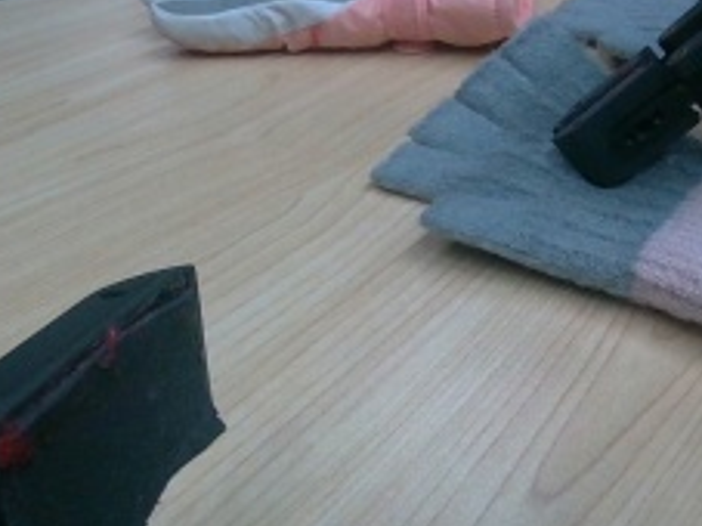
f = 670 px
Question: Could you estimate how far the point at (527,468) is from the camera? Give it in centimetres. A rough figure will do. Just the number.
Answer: 14

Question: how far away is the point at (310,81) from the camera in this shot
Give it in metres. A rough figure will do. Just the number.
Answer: 0.32

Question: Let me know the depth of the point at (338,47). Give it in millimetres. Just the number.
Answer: 350

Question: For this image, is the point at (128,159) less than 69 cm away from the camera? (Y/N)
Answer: Y

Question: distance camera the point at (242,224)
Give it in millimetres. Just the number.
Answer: 234

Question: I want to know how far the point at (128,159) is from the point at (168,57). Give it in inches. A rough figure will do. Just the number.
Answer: 4

